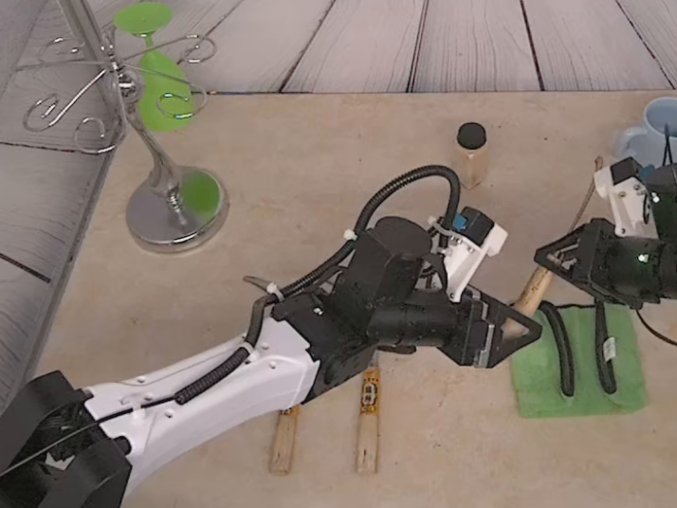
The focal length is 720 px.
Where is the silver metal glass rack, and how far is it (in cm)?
(172, 208), 107.0 cm
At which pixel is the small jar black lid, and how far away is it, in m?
(471, 135), 1.055 m
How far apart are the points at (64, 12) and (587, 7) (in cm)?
81.0
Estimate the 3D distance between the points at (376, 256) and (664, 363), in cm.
50.4
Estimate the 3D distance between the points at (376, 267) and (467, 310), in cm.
11.8
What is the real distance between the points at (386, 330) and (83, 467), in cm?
29.9
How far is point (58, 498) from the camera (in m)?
0.421
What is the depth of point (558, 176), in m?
1.139
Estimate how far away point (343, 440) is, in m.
0.861
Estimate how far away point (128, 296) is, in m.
0.999
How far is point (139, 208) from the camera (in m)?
1.078
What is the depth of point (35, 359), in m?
0.983
